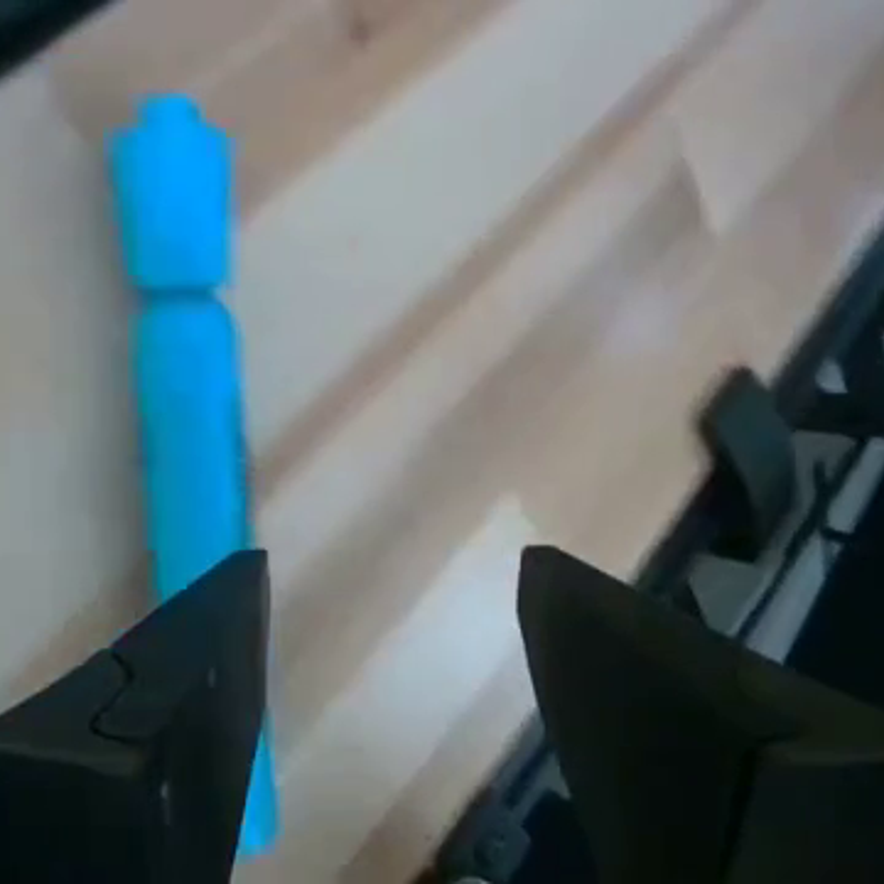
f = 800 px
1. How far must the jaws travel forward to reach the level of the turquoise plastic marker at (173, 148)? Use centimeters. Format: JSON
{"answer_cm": 3}
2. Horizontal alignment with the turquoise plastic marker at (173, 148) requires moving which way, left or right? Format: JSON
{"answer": "left"}
